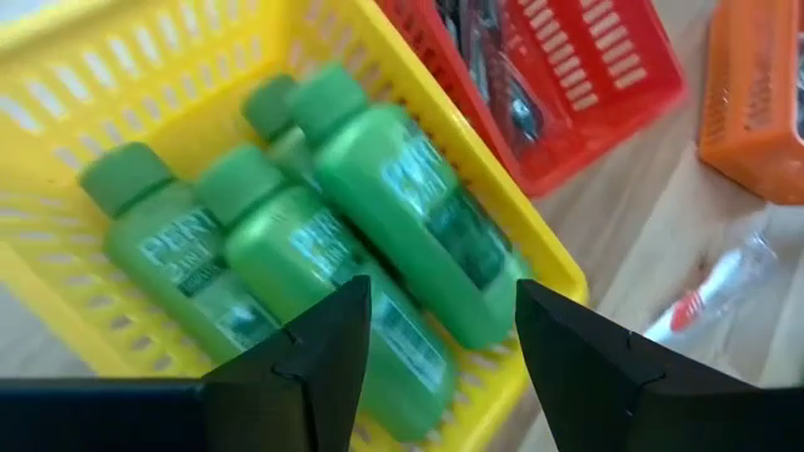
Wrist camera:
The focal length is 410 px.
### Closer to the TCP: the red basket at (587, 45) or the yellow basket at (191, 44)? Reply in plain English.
When the red basket at (587, 45) and the yellow basket at (191, 44) are compared by distance to the fingertips, the closer is the yellow basket.

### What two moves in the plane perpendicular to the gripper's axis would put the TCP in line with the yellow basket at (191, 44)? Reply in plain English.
To center the yellow basket at (191, 44) on the tool axis, the gripper moves 87 millimetres to the left and 69 millimetres up.

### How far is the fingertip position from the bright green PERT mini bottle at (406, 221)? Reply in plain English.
The straight-line distance between the gripper tips and the bright green PERT mini bottle at (406, 221) is 34 millimetres.

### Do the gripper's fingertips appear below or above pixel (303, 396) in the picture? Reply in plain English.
The gripper's fingertips appear above pixel (303, 396) in the picture.

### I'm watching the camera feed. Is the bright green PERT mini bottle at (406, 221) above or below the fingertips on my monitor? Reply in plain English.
In the picture, the bright green PERT mini bottle at (406, 221) is above the fingertips.

